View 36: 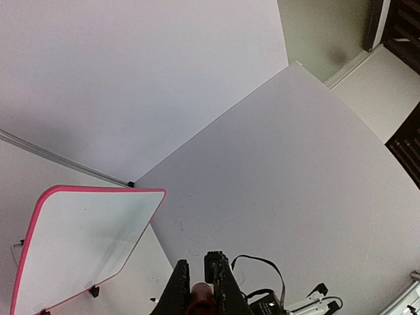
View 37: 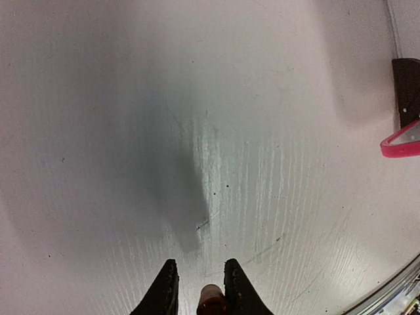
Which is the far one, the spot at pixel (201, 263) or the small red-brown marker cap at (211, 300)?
The spot at pixel (201, 263)
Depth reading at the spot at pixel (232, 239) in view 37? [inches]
4.8 inches
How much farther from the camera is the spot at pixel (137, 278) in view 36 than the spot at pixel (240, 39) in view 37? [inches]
19.6 inches
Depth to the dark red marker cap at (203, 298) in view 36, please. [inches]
2.4 inches
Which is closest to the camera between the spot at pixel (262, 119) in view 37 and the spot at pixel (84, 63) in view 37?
The spot at pixel (84, 63) in view 37
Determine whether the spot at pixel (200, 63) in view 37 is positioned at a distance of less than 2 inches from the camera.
No
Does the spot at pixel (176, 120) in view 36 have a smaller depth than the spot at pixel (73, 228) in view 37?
No
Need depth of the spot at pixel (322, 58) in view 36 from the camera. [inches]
48.6 inches
